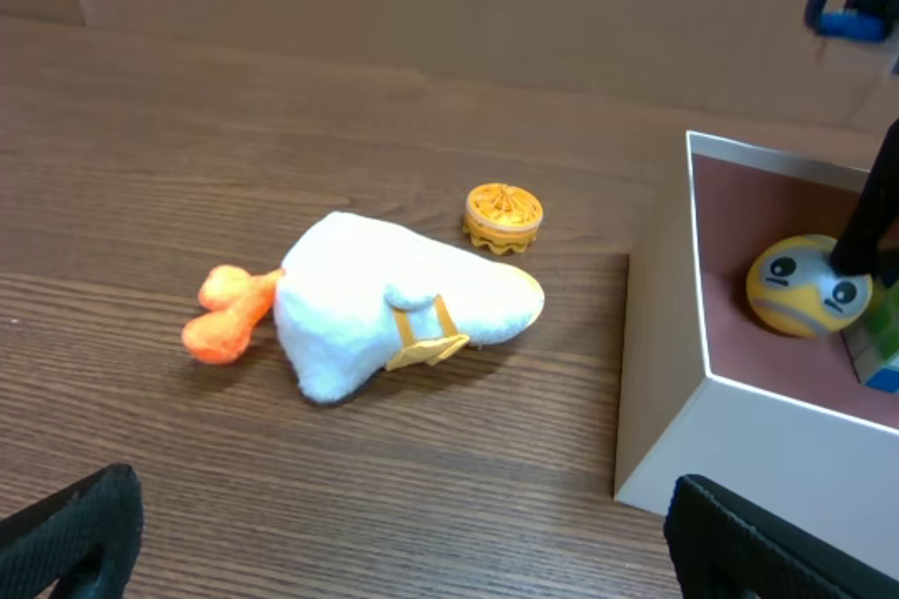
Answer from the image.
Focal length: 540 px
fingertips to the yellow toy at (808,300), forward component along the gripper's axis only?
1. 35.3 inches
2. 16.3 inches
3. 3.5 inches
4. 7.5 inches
4.
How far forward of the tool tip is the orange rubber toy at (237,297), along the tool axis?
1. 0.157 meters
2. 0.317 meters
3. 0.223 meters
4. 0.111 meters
1.
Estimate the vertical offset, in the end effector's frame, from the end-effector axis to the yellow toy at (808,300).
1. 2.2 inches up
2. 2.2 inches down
2.
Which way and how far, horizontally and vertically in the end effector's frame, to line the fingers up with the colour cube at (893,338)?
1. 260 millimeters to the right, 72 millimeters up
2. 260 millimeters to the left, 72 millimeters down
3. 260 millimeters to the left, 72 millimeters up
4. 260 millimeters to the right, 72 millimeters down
4.
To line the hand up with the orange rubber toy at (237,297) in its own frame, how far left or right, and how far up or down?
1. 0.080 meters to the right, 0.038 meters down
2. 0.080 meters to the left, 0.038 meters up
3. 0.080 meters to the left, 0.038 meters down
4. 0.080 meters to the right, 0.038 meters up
3.
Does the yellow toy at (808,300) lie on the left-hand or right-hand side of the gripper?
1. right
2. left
1.
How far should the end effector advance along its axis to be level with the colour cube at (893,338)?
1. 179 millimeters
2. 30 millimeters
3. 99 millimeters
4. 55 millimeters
1.
